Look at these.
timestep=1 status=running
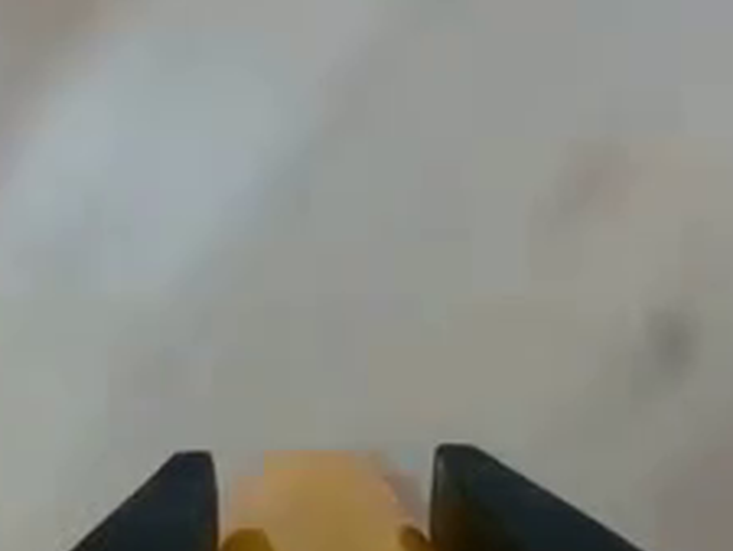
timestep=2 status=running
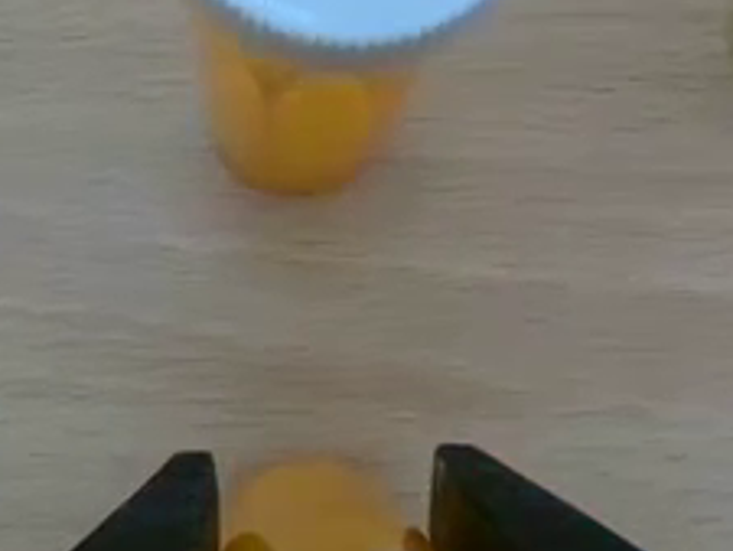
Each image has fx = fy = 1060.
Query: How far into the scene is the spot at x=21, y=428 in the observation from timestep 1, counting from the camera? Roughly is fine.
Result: Looking through the camera, the spot at x=21, y=428 in the observation from timestep 1 is about 20 centimeters away.
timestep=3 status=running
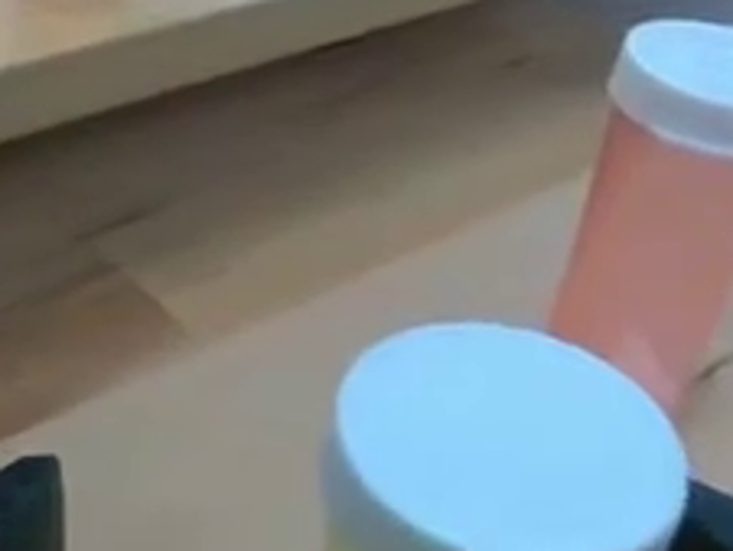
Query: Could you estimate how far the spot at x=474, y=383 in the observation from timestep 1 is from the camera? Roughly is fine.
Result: In camera coordinates, the spot at x=474, y=383 in the observation from timestep 1 has a depth of 20 centimeters.
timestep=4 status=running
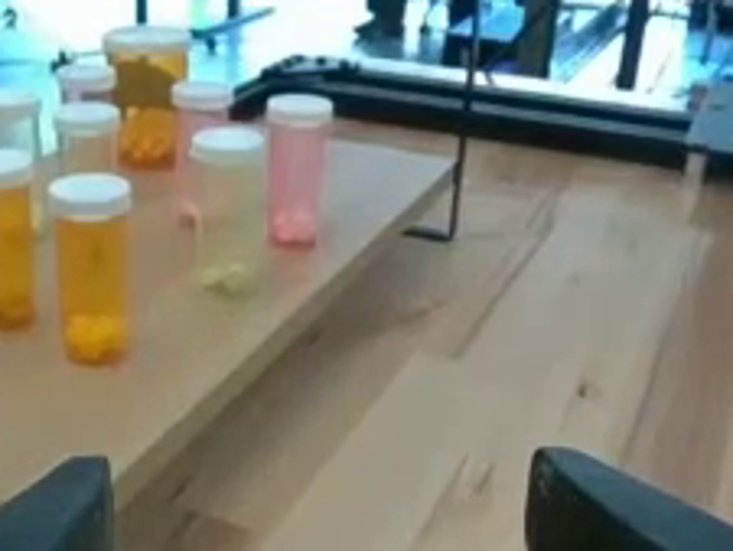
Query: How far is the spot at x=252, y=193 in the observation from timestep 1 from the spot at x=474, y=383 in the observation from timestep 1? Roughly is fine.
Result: The actual distance between the spot at x=252, y=193 in the observation from timestep 1 and the spot at x=474, y=383 in the observation from timestep 1 is close to 5 centimeters.
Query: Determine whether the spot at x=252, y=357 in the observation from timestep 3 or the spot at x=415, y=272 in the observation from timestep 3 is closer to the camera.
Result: Of the spot at x=252, y=357 in the observation from timestep 3 and the spot at x=415, y=272 in the observation from timestep 3, the shallower in depth is the spot at x=252, y=357 in the observation from timestep 3.
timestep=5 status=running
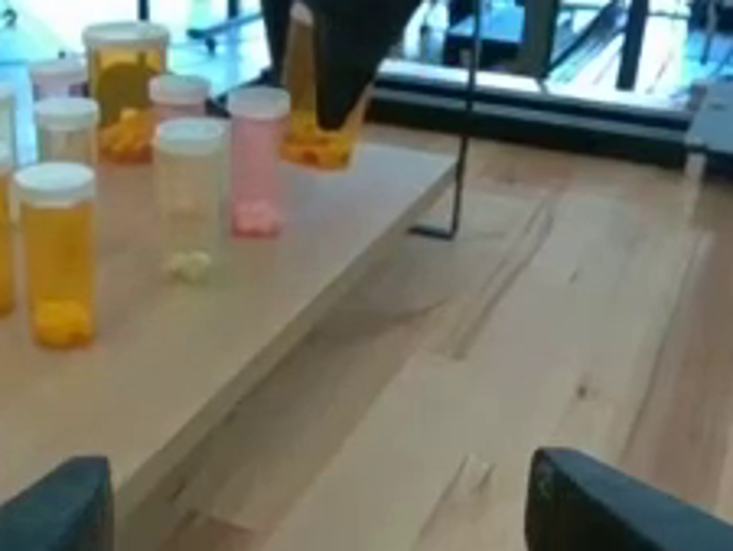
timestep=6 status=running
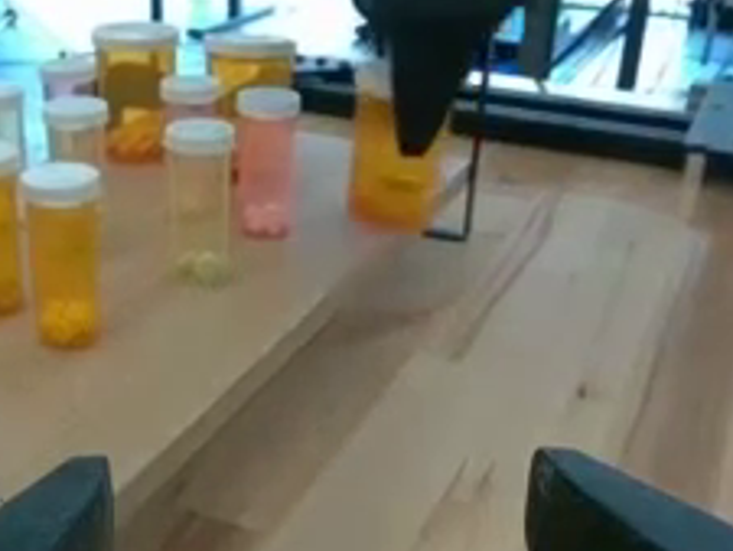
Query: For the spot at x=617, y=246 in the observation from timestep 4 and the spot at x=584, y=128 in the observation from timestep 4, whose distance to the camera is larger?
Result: From the camera's viewpoint, the farther of the spot at x=617, y=246 in the observation from timestep 4 and the spot at x=584, y=128 in the observation from timestep 4 is the spot at x=584, y=128 in the observation from timestep 4.
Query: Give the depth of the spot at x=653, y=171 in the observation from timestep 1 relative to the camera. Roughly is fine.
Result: The distance between the camera and the spot at x=653, y=171 in the observation from timestep 1 comes out to 20 centimeters.
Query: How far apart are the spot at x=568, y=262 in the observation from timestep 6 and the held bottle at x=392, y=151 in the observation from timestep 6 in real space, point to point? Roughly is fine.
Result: In the real scene, the spot at x=568, y=262 in the observation from timestep 6 and the held bottle at x=392, y=151 in the observation from timestep 6 are separated by 14 centimeters, point to point.
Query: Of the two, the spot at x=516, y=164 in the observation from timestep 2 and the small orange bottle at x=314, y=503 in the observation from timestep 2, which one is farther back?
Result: Given the spot at x=516, y=164 in the observation from timestep 2 and the small orange bottle at x=314, y=503 in the observation from timestep 2, the farther one from the lens is the spot at x=516, y=164 in the observation from timestep 2.
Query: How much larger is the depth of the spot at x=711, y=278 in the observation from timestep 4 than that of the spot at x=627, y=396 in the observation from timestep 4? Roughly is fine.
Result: The offset in depth of the spot at x=711, y=278 in the observation from timestep 4 relative to the spot at x=627, y=396 in the observation from timestep 4 is 12 centimeters.
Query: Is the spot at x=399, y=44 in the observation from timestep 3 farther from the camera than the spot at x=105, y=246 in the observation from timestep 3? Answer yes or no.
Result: Yes.
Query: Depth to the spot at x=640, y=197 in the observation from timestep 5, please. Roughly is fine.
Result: Judging by eye, the spot at x=640, y=197 in the observation from timestep 5 is 68 centimeters from the camera.
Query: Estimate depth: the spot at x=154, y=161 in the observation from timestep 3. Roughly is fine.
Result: Looking through the camera, the spot at x=154, y=161 in the observation from timestep 3 is about 22 centimeters away.
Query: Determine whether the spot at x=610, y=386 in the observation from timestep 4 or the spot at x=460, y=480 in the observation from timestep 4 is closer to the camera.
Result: In the depth comparison of the spot at x=610, y=386 in the observation from timestep 4 and the spot at x=460, y=480 in the observation from timestep 4, the closer one is the spot at x=460, y=480 in the observation from timestep 4.
